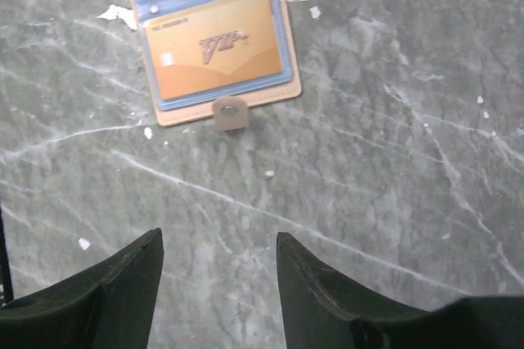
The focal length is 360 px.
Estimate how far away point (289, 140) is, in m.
0.253
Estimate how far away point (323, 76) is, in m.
0.242
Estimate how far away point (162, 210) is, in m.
0.276
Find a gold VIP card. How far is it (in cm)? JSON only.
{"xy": [215, 41], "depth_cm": 23.9}
